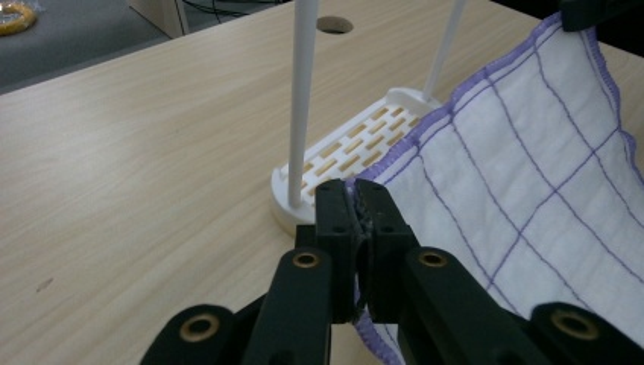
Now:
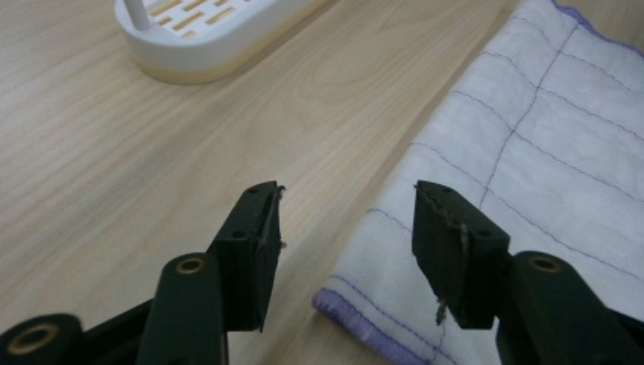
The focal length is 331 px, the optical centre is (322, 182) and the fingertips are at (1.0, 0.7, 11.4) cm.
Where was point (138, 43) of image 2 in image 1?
[289, 215]
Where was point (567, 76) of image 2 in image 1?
out of view
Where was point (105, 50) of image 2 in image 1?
[252, 204]
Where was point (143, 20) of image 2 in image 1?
[296, 198]
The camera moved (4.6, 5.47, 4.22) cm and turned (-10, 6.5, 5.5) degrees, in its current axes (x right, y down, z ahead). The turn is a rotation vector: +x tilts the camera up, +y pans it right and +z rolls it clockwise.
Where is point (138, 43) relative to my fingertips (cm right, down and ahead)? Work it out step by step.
Same point in image 1: (289, 215)
Lens distortion: small
Corrected for the turn = (289, 215) rotated by (10, -6.5, -5.5) degrees = (251, 162)
Parallax in y = 162 - 43 = 119 px
Pixels from centre = 162 - 182 = -20 px
Depth = (focal length × move down - pixels from centre × move ahead) / parallax = (331 × 5.47 - (-20) × 4.22) / 119 = (1810.57 - (-84.4)) / 119 = 1894.97 / 119 = 15.9 cm
Right of the camera = (x - centre x) × depth / focal length = (138 - 322) × 15.9 / 331 = -8.8 cm
Down from the camera = (y - centre y) × depth / focal length = (43 - 182) × 15.9 / 331 = -6.7 cm
Offset = (right, down, depth) - fingertips = (-8.8, -6.7, 15.9) - (1.0, 0.7, 11.4) = (-9.8, -7.4, 4.5) cm
Between the fingers? no
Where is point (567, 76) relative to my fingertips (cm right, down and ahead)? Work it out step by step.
Same point in image 1: out of view, so can't triangulate
Depth ≈ 20.3 cm
Right of the camera ≈ 15.2 cm
Down from the camera ≈ -6.6 cm
Offset = (right, down, depth) - fingertips = (15.2, -6.6, 20.3) - (1.0, 0.7, 11.4) = (14.2, -7.3, 8.9) cm
Between the fingers? no
